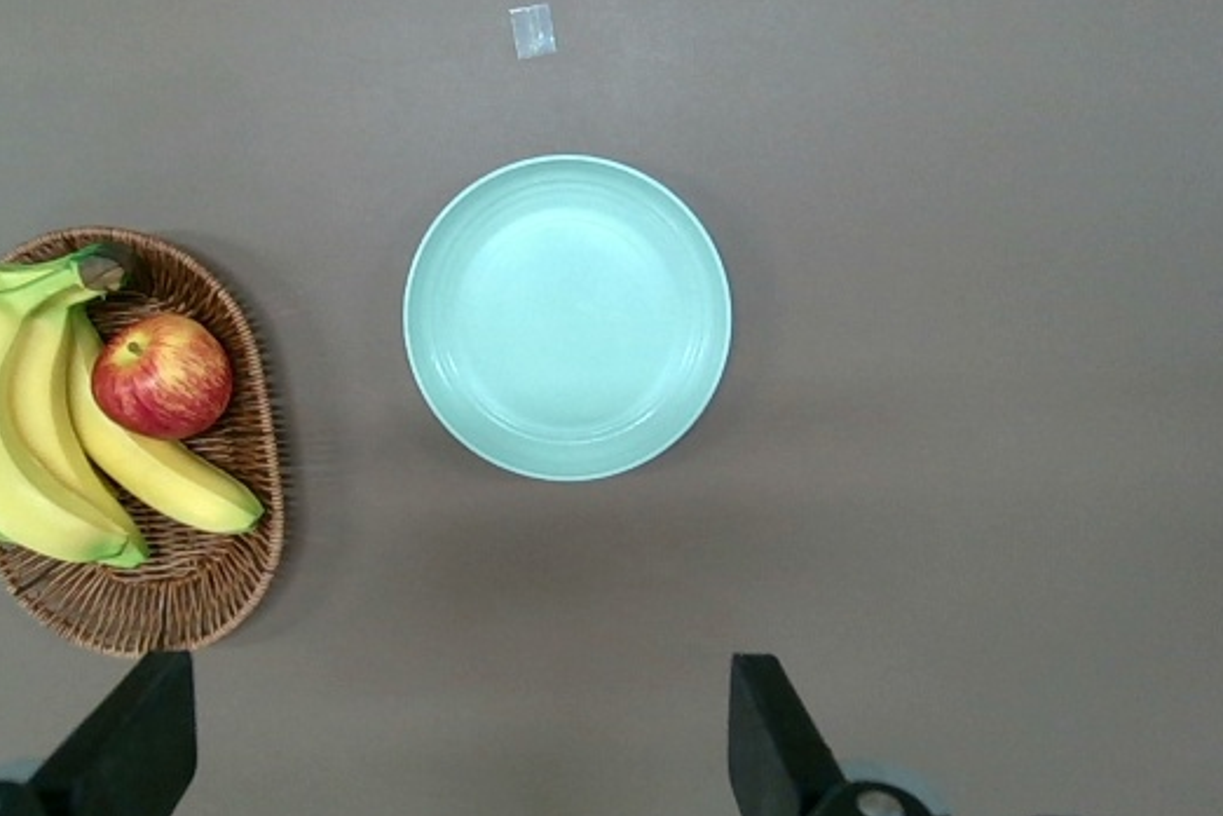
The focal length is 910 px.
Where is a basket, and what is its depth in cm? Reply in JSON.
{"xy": [179, 601], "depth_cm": 59.4}
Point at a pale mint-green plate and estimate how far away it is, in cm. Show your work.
Position in the image: (565, 320)
Opposite edges: (404, 317), (729, 317)
Size in the image = 729 - 404 = 325 px
Physical size: about 19.6 cm
Distance from the camera = focal length * physical size / size in the image = 910 * 19.6 / 325 = 54.9 cm
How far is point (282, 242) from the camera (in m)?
0.578
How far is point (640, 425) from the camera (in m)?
0.561
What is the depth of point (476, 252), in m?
0.563
